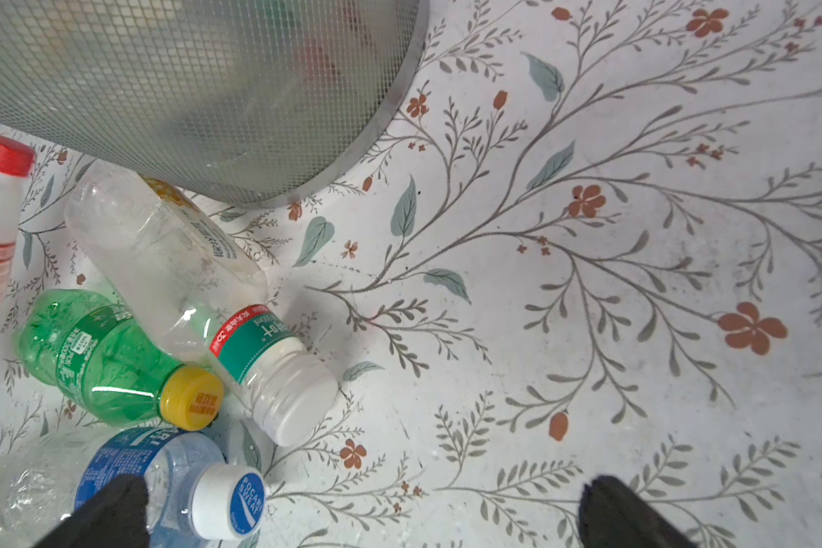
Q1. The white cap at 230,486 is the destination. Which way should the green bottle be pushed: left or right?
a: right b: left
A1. a

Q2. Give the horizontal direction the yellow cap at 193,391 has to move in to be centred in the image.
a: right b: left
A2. a

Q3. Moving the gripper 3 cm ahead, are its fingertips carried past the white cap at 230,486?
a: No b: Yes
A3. a

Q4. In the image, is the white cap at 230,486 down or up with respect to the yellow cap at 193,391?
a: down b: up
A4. a

